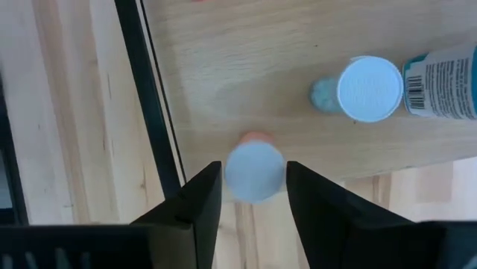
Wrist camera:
Query: How should I move — left/right, up/down — so the gripper aims at the white-capped pink bottle at (253,172)?
Result: Left by 0.4cm, up by 0.4cm.
Query: how far is the hand from the labelled bottle at (447,71) at the finger tips
Result: 10.2cm.
Query: Could you estimate how far the white-capped pink bottle at (253,172) is from the camera?
Result: 10.5cm.
